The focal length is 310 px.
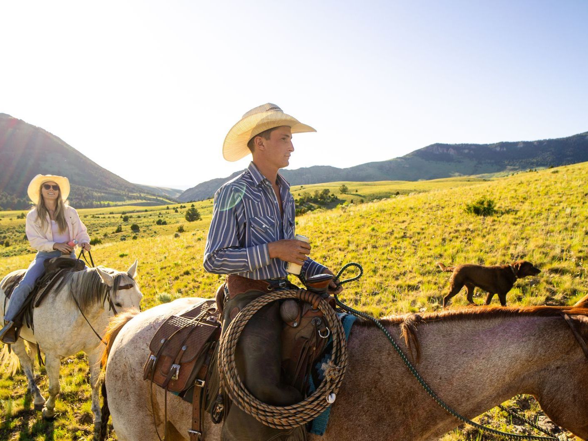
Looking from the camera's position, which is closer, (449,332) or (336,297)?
(449,332)

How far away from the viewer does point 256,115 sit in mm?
2500

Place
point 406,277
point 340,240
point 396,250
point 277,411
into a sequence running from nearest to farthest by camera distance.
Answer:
1. point 277,411
2. point 406,277
3. point 396,250
4. point 340,240

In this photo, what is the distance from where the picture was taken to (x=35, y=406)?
18.1 ft

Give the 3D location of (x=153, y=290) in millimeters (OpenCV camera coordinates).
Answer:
(-4698, 2350, 10644)

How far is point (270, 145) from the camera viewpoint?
8.12 feet

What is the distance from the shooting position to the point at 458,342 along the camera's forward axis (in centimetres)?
214

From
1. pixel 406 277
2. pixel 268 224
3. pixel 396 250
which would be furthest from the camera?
pixel 396 250

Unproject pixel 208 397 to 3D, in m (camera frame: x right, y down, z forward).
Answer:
(-0.65, 1.34, 2.40)

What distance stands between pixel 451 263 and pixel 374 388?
765 cm

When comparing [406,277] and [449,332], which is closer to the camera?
[449,332]

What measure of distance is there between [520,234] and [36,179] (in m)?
12.5

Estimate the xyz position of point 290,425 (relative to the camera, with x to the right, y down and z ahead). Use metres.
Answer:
(-0.02, 1.22, 1.88)

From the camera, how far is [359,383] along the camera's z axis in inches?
85.5

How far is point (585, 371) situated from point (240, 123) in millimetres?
2953

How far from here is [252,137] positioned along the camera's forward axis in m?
2.56

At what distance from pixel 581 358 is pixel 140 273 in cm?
1397

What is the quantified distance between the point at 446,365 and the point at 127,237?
39.3 m

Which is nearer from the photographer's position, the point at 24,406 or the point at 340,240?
the point at 24,406

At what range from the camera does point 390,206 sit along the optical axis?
58.5ft

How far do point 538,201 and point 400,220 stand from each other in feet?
19.4

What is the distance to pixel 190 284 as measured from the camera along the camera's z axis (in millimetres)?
10584

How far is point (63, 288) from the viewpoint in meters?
5.12
